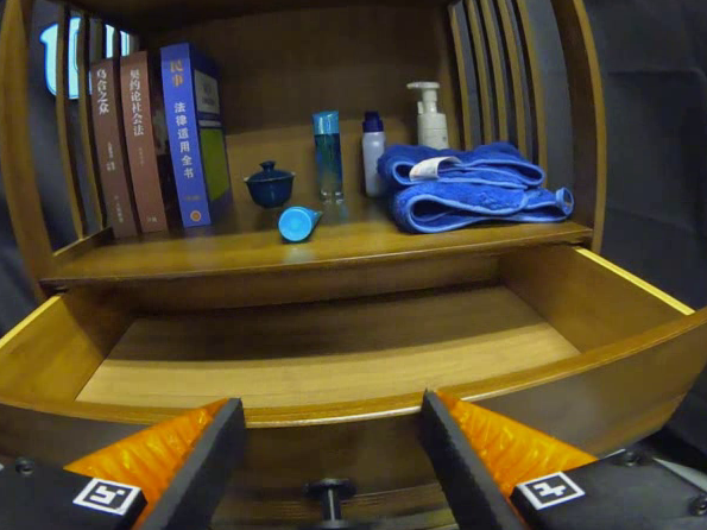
[INFO] range to the spot at 301,57: 540 millimetres
[INFO] deeper of the spot at 300,226 and the spot at 303,195: The spot at 303,195
[INFO] depth to the spot at 187,258: 336 millimetres
